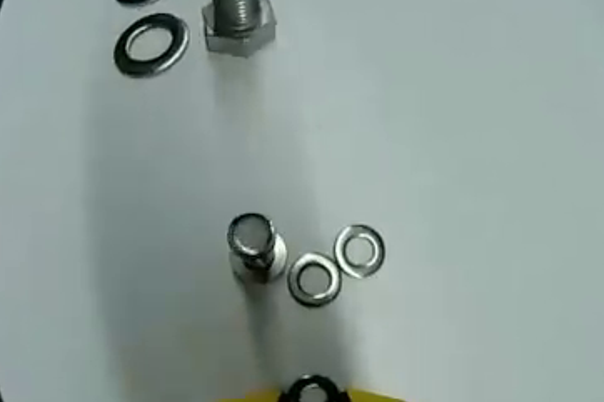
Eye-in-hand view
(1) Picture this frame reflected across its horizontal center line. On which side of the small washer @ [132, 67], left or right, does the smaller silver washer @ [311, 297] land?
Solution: Right.
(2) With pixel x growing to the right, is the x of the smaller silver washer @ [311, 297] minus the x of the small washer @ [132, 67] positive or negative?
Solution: Positive.
